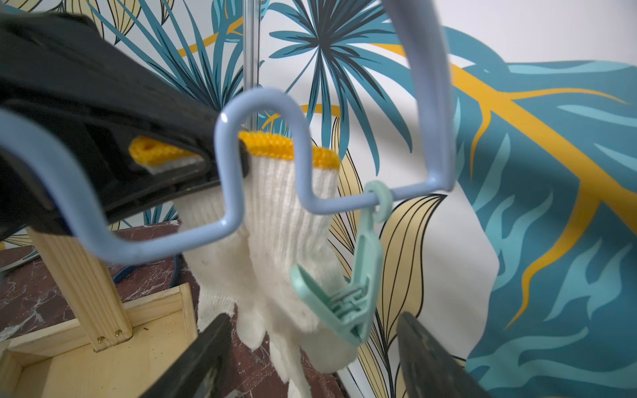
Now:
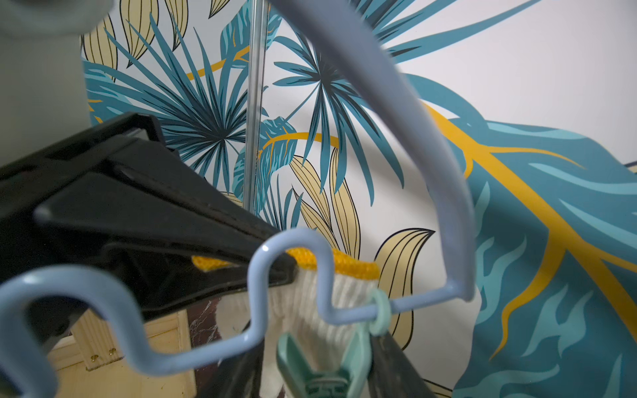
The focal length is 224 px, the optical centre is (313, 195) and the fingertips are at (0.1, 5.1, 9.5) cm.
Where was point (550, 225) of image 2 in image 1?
[582, 174]
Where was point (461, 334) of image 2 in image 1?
[477, 301]
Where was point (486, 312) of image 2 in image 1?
[504, 276]
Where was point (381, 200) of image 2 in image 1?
[387, 167]
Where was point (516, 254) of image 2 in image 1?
[540, 210]
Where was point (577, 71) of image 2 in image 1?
out of view
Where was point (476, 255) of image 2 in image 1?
[494, 215]
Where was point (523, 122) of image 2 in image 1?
[553, 58]
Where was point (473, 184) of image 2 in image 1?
[490, 138]
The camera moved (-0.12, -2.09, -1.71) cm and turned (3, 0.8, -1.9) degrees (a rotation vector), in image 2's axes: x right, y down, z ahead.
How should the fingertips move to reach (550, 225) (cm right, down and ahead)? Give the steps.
Same point in image 1: (582, 174)
Lens distortion: small, but non-square pixels can throw off triangulation
Estimated depth ≈ 17.6 cm
Right of the camera ≈ 18.7 cm
Down from the camera ≈ 2.2 cm
Offset = (right, down, depth) - fingertips = (18.7, 2.2, 17.6) - (0.1, 5.1, 9.5) = (18.6, -2.9, 8.1) cm
Between the fingers? no
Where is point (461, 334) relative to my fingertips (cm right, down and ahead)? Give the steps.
Same point in image 1: (477, 301)
Lens distortion: small, but non-square pixels can throw off triangulation
Estimated depth ≈ 23.5 cm
Right of the camera ≈ 15.6 cm
Down from the camera ≈ 13.6 cm
Offset = (right, down, depth) - fingertips = (15.6, 13.6, 23.5) - (0.1, 5.1, 9.5) = (15.5, 8.5, 14.0) cm
Between the fingers? no
